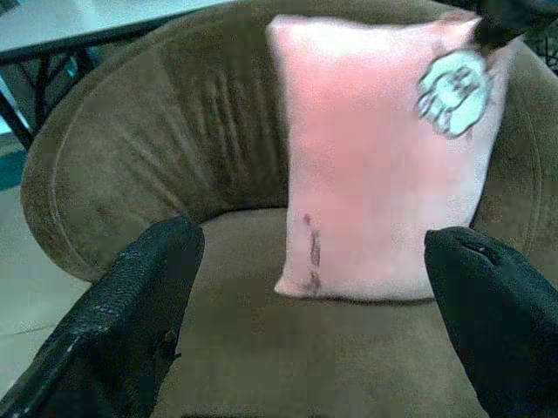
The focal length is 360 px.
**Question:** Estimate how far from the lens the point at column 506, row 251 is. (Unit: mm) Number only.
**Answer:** 78

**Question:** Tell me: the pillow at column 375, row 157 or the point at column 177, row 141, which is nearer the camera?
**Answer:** pillow at column 375, row 157

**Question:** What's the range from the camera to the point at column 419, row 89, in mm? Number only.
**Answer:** 394

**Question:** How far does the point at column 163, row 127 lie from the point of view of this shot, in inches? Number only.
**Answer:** 25.1

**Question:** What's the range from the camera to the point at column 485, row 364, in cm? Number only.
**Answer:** 7.7

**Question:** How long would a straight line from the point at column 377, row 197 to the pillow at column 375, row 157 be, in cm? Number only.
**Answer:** 5.1

